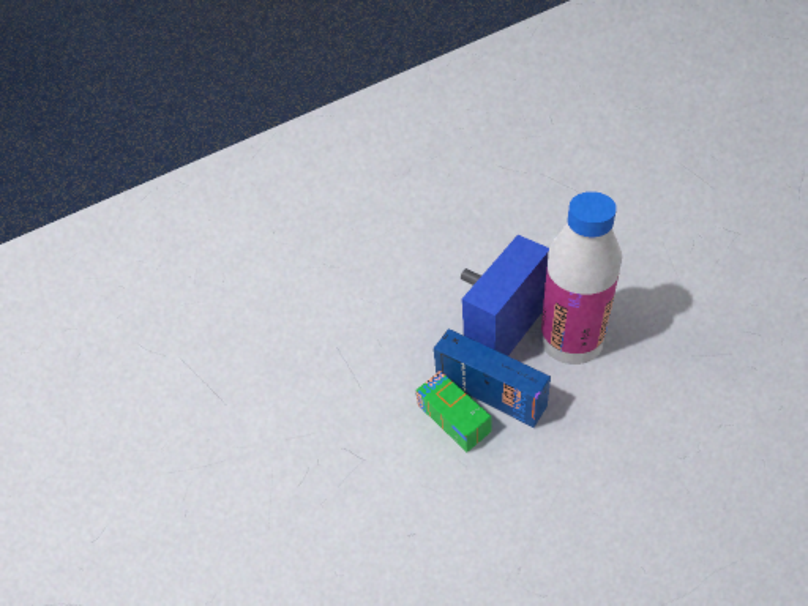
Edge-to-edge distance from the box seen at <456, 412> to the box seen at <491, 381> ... 0.4 centimeters
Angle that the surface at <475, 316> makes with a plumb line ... 1°
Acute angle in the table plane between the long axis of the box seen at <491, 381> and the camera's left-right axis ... 34°
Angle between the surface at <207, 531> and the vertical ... 90°
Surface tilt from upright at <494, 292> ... 90°
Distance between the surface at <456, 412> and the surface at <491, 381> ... 3.4 centimeters
